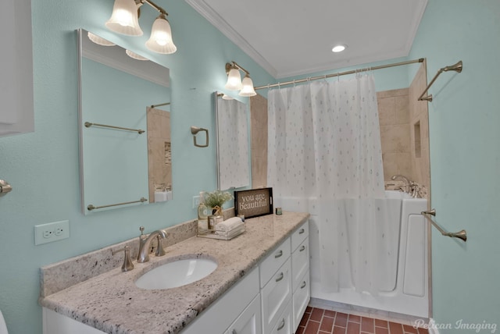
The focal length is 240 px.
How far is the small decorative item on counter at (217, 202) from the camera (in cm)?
175.6
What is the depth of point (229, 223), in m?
1.595
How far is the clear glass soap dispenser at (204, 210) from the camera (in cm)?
166.3
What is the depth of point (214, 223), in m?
1.666
